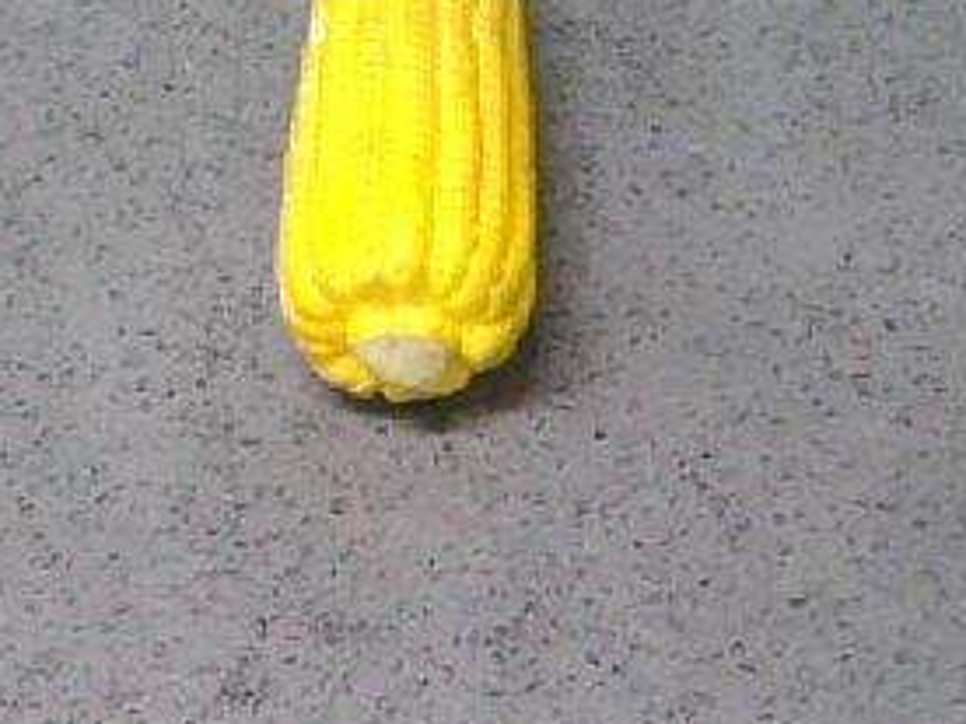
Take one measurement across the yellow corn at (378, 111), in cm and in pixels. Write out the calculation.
Real size ≈ 4.8 cm
Edge pixels: (295, 111), (530, 111)
Size in pixels = 530 - 295 = 235 px
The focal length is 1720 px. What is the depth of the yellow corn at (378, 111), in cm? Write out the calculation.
Distance = focal length · real size / size in pixels = 1720 · 4.8 / 235 = 35.1 cm
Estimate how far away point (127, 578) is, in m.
0.332
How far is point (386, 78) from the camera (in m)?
0.348
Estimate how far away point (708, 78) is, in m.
0.411
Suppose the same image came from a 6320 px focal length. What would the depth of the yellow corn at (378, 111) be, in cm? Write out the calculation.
Distance = focal length · real size / size in pixels = 6320 · 4.8 / 235 = 129.1 cm
